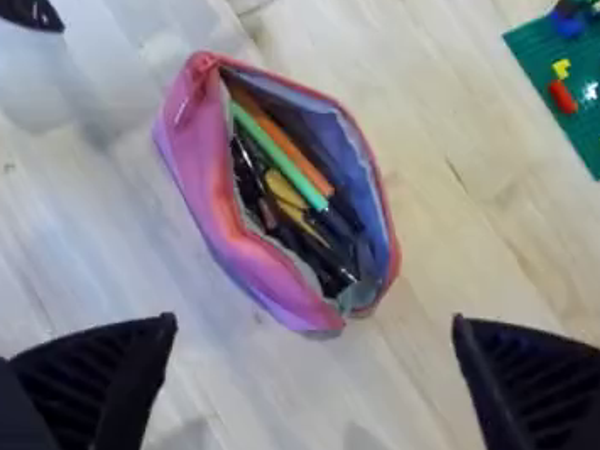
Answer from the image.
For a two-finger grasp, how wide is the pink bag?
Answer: 4.9 inches.
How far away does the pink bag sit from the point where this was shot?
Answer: 16.0 inches.
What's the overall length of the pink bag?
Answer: 7.9 inches.
